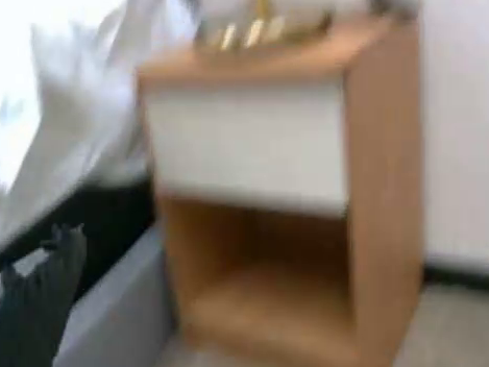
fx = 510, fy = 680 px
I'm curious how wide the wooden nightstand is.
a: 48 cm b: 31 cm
a
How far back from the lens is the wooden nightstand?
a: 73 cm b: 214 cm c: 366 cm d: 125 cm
a
